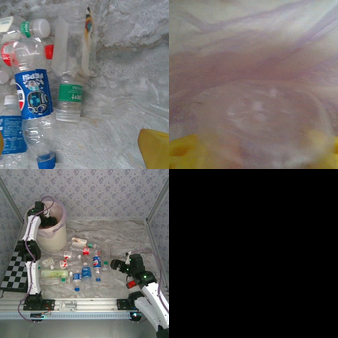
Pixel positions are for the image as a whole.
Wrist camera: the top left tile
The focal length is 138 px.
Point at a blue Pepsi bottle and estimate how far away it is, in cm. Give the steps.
Location: (34, 93)
Endpoints: (20, 106), (51, 101)
Apparent span = sqrt((51 - 20)^2 + (106 - 101)^2) = 31 px
Physical span ≈ 5.1 cm
Distance = focal length * physical span / apparent span = 138 * 5.1 / 31 = 22.7 cm
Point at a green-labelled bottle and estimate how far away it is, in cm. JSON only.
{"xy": [69, 96], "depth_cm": 21.4}
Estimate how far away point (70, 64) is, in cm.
28.4
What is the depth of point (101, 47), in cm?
25.8
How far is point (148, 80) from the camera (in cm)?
20.8
